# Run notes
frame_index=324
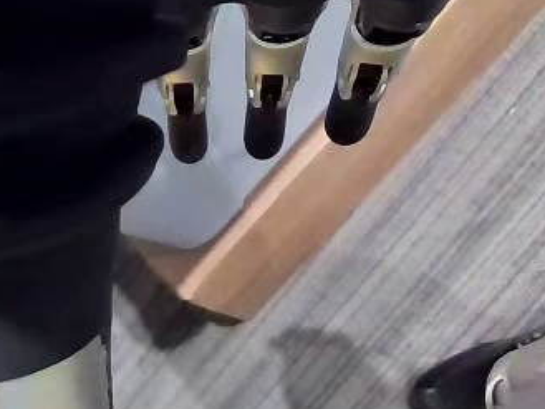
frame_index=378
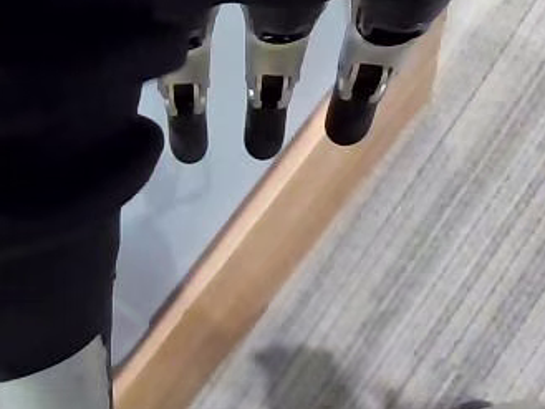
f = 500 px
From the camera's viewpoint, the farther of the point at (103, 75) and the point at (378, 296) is the point at (378, 296).
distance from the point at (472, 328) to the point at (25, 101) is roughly five hundred eighty-three millimetres
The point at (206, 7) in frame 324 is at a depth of seventy-five millimetres.
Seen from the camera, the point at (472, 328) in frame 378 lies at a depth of five hundred sixty-one millimetres.
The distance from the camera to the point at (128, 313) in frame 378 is three hundred ninety-three millimetres.
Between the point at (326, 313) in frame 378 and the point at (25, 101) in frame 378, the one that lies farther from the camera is the point at (326, 313) in frame 378.
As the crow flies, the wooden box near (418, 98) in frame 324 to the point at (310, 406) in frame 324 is three hundred fifty-three millimetres.
